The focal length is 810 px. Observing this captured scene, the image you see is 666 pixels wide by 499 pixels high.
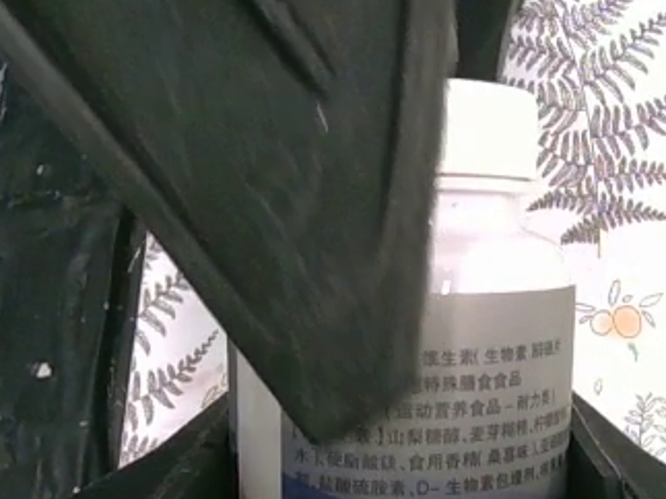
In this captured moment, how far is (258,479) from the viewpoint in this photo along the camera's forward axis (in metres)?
0.10

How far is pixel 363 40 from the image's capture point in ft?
0.27

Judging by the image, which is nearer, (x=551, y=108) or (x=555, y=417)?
(x=555, y=417)

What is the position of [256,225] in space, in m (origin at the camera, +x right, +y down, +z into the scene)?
(-0.008, -0.002, 0.083)

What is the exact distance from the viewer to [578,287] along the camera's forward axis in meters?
0.31

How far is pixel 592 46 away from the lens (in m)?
0.35

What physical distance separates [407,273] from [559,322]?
0.104 feet

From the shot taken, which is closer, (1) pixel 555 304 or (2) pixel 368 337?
(2) pixel 368 337

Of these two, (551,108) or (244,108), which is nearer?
(244,108)

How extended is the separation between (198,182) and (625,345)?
256 mm

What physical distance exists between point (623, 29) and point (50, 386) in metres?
0.28

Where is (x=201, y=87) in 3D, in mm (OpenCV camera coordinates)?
(-13, -16, 85)

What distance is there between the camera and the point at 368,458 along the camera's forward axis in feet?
0.31

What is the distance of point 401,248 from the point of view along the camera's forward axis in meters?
0.08

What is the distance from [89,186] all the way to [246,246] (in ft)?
0.97

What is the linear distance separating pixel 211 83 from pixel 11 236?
30.0 cm

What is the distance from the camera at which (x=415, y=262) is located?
82mm

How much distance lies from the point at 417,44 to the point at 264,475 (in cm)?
5.7

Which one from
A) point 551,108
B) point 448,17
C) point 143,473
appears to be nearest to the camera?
point 448,17

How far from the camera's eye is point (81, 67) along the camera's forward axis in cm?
8.6

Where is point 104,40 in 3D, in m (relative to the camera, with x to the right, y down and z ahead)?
(-0.023, -0.021, 0.086)

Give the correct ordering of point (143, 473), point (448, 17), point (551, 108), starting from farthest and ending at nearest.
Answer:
1. point (551, 108)
2. point (143, 473)
3. point (448, 17)

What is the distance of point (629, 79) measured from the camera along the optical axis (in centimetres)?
34.0
